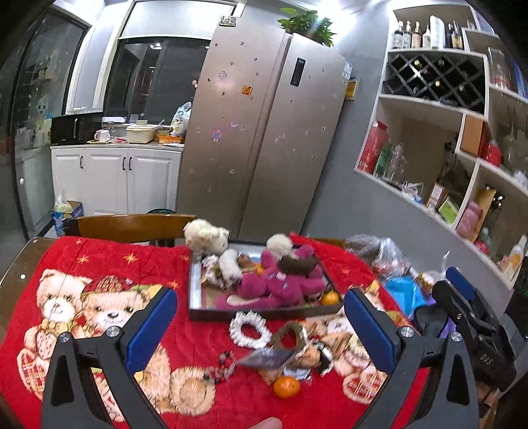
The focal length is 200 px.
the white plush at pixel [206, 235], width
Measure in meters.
Somewhere near 0.069 m.
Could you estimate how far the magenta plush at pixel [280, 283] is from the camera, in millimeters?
369 mm from the camera.
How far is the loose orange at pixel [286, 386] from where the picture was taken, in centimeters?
22.0 cm.
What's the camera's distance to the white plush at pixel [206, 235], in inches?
I'd estimate 15.2 in.
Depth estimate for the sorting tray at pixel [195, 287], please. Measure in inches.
It's 14.4 in away.
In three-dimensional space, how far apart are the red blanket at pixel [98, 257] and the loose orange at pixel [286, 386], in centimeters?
About 44.5 cm.
